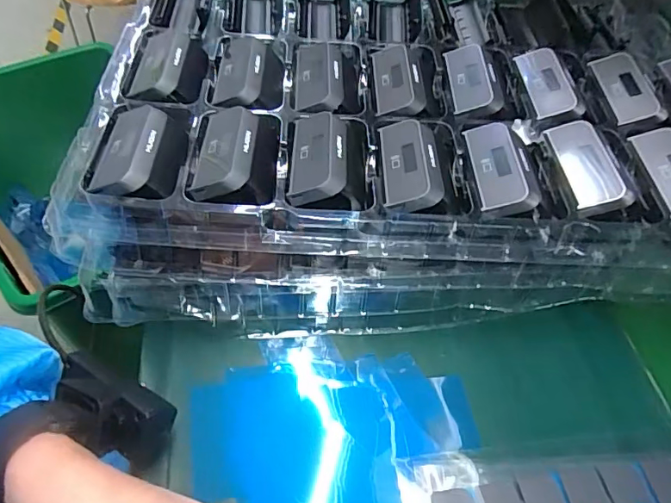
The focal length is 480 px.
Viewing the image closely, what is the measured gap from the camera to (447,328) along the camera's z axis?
14.40 inches

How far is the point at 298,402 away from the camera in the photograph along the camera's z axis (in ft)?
1.070

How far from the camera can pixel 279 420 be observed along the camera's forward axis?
320mm

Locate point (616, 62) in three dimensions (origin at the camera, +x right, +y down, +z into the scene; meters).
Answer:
(0.221, -0.149, 0.397)

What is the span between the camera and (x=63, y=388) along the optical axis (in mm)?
254

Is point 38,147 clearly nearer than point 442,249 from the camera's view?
No

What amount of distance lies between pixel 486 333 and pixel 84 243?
0.938ft

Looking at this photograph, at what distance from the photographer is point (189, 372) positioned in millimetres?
323

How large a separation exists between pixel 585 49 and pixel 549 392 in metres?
0.281

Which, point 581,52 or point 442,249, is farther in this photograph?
point 581,52

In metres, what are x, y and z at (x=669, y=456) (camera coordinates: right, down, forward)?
(0.208, 0.128, 0.314)

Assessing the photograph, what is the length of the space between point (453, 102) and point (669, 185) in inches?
5.89

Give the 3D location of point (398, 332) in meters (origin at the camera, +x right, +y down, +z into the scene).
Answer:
(0.045, 0.060, 0.359)

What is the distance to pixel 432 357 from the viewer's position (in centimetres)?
35.0

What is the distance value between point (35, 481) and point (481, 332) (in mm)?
293

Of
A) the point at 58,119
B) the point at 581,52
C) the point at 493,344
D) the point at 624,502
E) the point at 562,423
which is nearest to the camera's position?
the point at 624,502

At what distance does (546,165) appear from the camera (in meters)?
0.335

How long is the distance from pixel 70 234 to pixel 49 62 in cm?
63.2

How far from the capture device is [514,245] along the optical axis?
30.8cm

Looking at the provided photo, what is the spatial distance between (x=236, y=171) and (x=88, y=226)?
3.85 inches

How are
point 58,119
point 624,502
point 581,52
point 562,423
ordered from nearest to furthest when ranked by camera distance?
point 624,502 → point 562,423 → point 581,52 → point 58,119

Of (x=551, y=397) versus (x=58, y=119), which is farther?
(x=58, y=119)

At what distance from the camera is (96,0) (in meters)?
1.179
